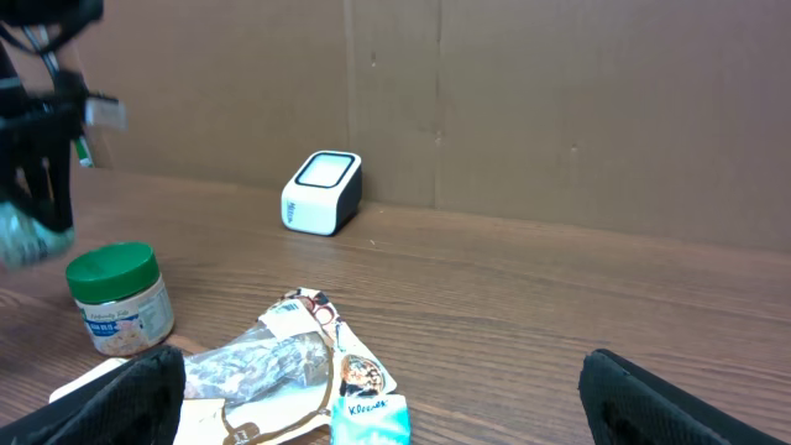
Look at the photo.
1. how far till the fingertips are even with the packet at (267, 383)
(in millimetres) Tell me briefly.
The packet at (267, 383): 152 mm.
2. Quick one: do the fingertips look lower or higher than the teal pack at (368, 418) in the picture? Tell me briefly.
The fingertips are higher in the picture.
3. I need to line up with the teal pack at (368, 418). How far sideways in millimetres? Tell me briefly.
About 16 mm to the left, I think.
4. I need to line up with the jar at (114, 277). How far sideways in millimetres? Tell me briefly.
My estimate is 229 mm to the left.
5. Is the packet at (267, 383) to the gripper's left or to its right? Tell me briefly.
Easy: left.
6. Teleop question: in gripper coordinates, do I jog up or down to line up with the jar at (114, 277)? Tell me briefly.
Move down.
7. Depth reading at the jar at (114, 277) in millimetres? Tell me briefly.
Maybe 326 mm.
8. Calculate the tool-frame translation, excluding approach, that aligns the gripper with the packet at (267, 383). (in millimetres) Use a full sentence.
It's 95 mm to the left and 168 mm down in the gripper's frame.
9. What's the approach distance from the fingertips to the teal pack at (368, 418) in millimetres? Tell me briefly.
Roughly 116 mm ahead of the tips.
